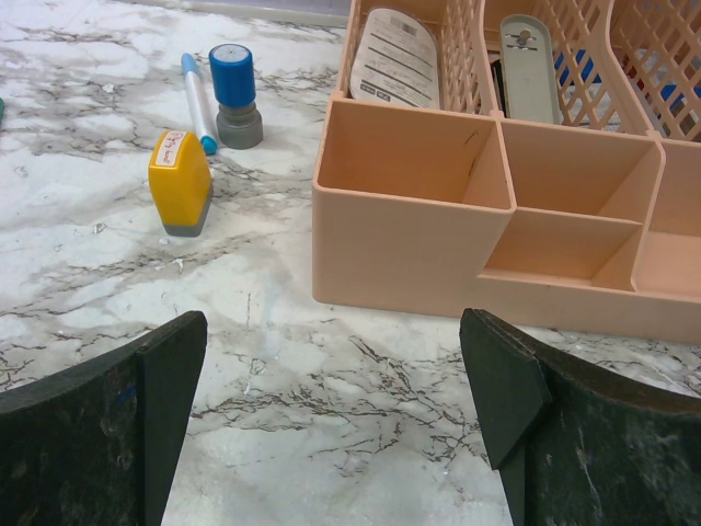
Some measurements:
Operator: What's the depth to the spot at pixel x=406, y=50, in meters? Roughly is fine.
Robot: 0.37 meters
Operator: Find the real distance, not the image one, between the spot at pixel x=42, y=353 and the spot at pixel x=50, y=298. Give it in meters. Roughly is fine.
Robot: 0.03 meters
Operator: Which of the spot at pixel x=645, y=386 and the spot at pixel x=50, y=298 is at the front, depth-wise?
Robot: the spot at pixel x=645, y=386
Operator: Give me the range from the camera to the spot at pixel x=520, y=416. Give it in meters. Roughly is fine.
Robot: 0.10 meters
Operator: Distance of the spot at pixel x=101, y=490 from the lens, in meters? Roughly is fine.
Robot: 0.08 meters
Operator: Now determine: the spot at pixel x=421, y=77 or the spot at pixel x=42, y=353, which is farther from the camera?
Robot: the spot at pixel x=421, y=77
Operator: Measure how far the spot at pixel x=645, y=386 and the spot at pixel x=101, y=490 are from each other. Give it in meters. Roughly is fine.
Robot: 0.11 meters
